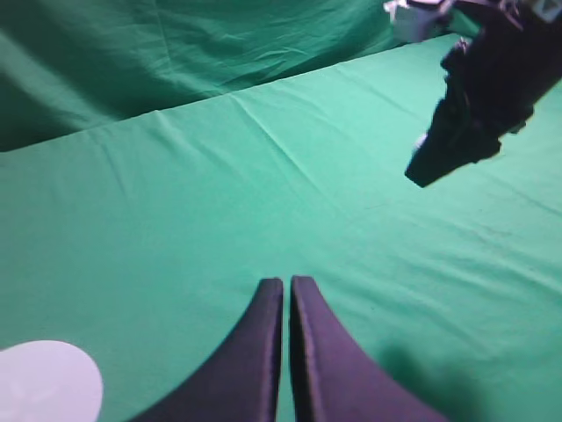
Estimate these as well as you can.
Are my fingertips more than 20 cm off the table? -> yep
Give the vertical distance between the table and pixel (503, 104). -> It's 21.5 cm up.
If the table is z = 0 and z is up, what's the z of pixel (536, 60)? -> It's 24.8 cm up.
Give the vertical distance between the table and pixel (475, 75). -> Its height is 22.8 cm.
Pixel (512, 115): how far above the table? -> It's 20.9 cm up.
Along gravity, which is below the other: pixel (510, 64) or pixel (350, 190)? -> Pixel (350, 190) is lower.
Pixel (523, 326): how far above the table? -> It's 0.0 cm up.
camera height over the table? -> It's 36.8 cm up.
